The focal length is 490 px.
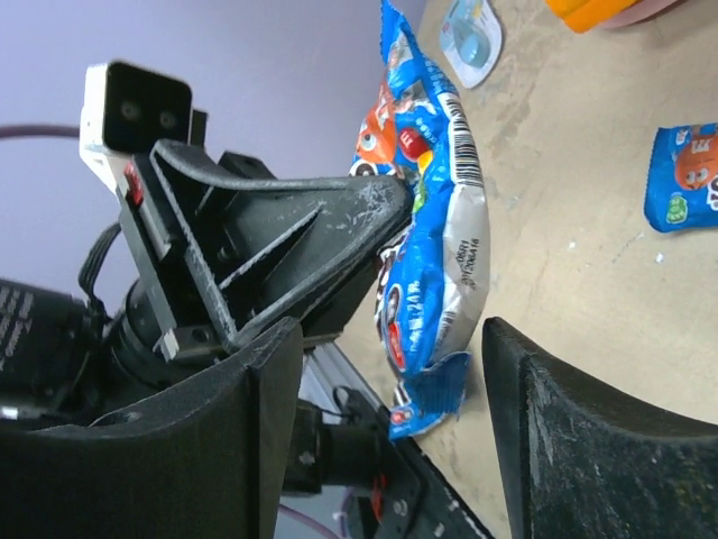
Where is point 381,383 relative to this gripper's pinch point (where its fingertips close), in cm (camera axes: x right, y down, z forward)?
(1.7, 11.5, 41.8)

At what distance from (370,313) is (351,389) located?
3.88 inches

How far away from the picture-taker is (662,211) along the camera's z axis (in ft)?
0.888

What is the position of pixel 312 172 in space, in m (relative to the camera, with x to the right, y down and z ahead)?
(-0.065, -0.139, 0.711)

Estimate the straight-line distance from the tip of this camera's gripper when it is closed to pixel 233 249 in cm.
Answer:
8.1

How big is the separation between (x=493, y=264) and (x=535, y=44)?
204 mm

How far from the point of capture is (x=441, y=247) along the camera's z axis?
0.121m

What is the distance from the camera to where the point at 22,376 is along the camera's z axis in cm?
21.6

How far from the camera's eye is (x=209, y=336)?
0.182 meters

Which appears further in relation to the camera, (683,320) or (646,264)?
(646,264)

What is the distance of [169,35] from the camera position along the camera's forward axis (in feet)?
2.028

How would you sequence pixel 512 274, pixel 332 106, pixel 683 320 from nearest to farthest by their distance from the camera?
pixel 683 320 < pixel 512 274 < pixel 332 106

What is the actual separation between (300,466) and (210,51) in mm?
512

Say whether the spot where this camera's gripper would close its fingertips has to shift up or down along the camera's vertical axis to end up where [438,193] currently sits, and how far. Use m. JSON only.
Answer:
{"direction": "up", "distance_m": 0.038}

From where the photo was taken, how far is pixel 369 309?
2.094ft

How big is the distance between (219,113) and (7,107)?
229mm

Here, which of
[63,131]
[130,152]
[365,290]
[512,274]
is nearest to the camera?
[365,290]

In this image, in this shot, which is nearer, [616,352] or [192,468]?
[192,468]

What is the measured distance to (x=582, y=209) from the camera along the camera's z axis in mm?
341

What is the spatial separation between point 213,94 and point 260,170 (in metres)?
0.472

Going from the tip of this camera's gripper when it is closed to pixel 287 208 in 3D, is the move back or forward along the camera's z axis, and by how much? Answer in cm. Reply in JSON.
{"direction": "forward", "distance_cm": 3.4}

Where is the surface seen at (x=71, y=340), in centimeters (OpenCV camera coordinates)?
(-12.9, 3.2, 22.7)

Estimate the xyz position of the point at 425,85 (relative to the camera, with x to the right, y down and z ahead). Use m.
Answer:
(0.020, -0.053, 0.141)

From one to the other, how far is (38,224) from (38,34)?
8.49 inches

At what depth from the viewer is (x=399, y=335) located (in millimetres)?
120

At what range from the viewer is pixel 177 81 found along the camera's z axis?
9.77 inches

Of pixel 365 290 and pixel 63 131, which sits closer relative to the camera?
pixel 365 290
